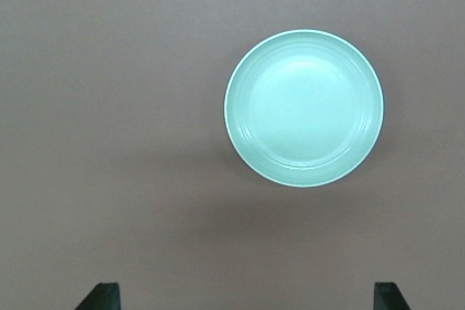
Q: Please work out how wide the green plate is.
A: 7.7 inches
